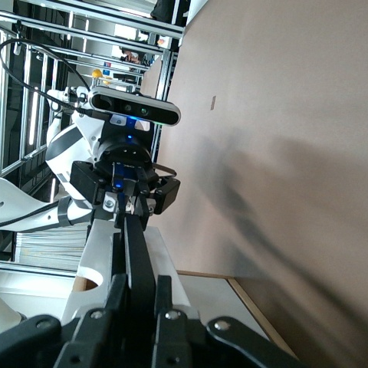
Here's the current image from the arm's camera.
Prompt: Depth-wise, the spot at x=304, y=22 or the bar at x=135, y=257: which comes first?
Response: the bar at x=135, y=257

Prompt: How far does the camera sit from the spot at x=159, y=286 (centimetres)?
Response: around 14.3 centimetres

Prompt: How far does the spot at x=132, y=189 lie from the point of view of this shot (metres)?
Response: around 0.272 metres

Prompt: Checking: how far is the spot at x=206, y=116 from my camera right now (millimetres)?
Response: around 669 millimetres

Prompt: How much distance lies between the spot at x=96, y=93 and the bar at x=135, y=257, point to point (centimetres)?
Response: around 18.8 centimetres

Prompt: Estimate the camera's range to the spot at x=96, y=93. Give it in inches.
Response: around 11.3 inches

